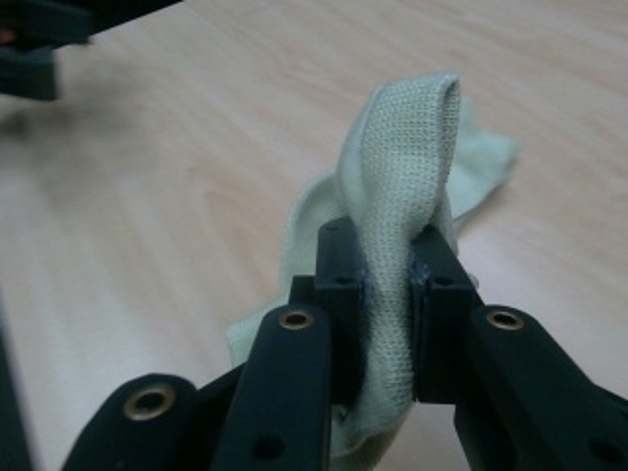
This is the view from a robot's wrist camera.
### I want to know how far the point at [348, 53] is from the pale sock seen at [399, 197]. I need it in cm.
The distance from the point at [348, 53] to the pale sock seen at [399, 197] is 30.1 cm.

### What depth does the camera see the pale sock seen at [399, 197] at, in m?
Seen from the camera, the pale sock seen at [399, 197] lies at a depth of 0.087 m.

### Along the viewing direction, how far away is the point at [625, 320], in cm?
The z-distance from the camera to the point at [625, 320] is 18.5 cm.

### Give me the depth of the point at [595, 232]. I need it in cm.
The point at [595, 232] lies at roughly 21.5 cm from the camera.

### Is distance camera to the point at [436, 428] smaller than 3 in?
No.

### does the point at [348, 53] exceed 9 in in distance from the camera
Yes.

